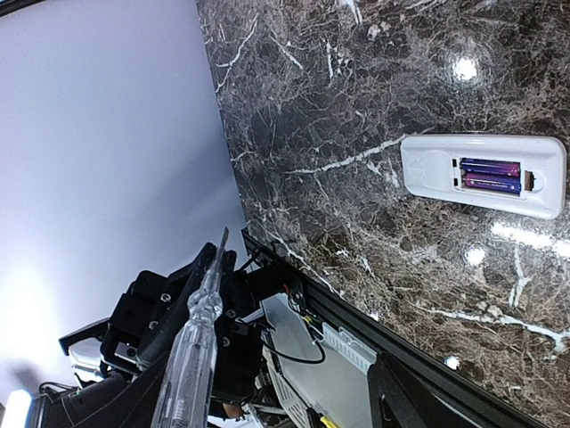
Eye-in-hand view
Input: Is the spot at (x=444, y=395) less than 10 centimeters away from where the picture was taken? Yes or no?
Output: no
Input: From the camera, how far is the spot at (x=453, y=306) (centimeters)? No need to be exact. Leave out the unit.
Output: 24
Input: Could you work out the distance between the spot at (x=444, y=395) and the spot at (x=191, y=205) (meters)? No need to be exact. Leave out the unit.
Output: 0.64
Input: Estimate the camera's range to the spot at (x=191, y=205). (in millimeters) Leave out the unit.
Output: 716
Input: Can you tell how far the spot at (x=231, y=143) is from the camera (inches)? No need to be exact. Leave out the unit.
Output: 26
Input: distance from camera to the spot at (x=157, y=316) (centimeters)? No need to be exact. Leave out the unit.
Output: 17
